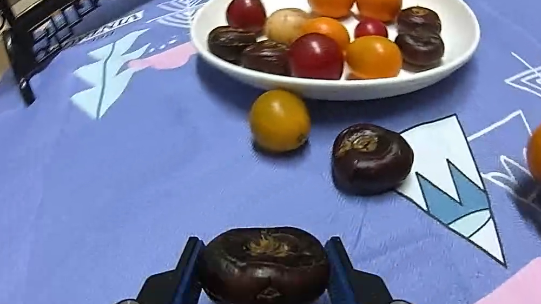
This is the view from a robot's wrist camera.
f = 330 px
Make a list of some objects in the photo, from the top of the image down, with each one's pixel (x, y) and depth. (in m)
1. red grape: [366, 26], 0.234 m
2. orange tangerine: [331, 27], 0.227 m
3. red grape: [311, 55], 0.200 m

